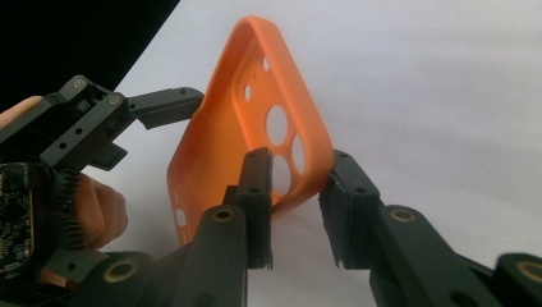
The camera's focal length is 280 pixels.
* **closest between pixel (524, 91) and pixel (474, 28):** Pixel (524, 91).
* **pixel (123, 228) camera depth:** 19.5 centimeters.
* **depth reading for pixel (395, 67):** 20.8 centimeters.
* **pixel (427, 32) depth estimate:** 20.6 centimeters.
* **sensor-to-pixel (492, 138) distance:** 15.8 centimeters.
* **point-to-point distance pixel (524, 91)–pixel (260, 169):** 17.1 centimeters.
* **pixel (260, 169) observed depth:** 8.7 centimeters.
